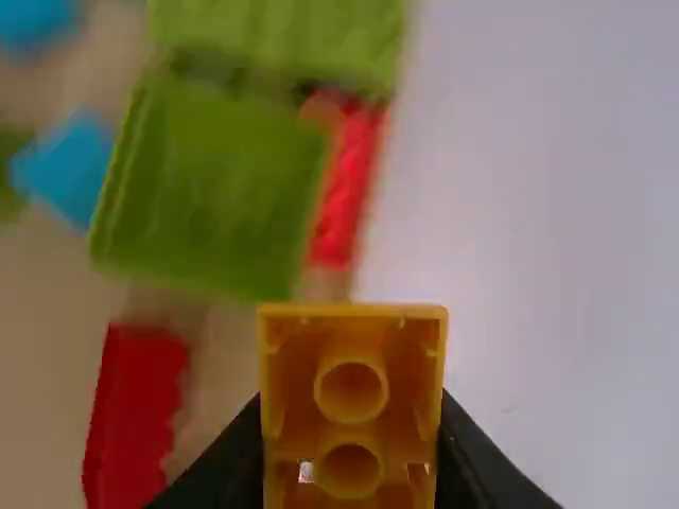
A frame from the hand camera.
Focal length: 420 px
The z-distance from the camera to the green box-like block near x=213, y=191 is 5.2 inches.
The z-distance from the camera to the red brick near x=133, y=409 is 5.4 inches.
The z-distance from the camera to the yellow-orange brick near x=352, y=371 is 3.3 inches.
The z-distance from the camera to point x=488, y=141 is 6.8 inches.
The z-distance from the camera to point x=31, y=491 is 6.4 inches.
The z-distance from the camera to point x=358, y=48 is 5.5 inches.
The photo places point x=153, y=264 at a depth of 4.8 inches.
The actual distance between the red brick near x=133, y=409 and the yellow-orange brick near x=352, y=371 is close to 3.8 inches.
